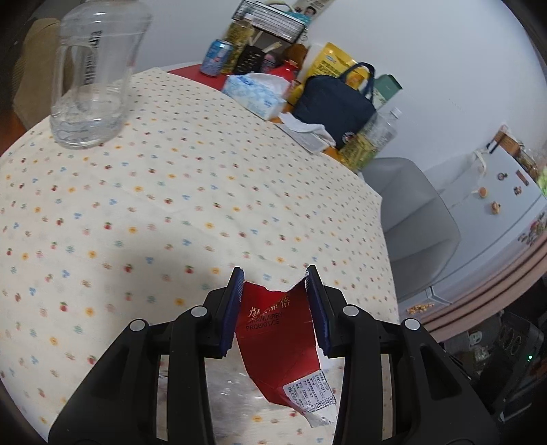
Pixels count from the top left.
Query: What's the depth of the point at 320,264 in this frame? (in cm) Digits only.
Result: 27.3
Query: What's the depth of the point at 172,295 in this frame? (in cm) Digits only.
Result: 15.5
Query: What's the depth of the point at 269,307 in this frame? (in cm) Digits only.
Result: 11.5
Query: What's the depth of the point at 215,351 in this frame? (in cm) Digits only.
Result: 6.4
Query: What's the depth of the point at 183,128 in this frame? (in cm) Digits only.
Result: 28.6
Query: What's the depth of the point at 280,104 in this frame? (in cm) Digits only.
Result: 44.9
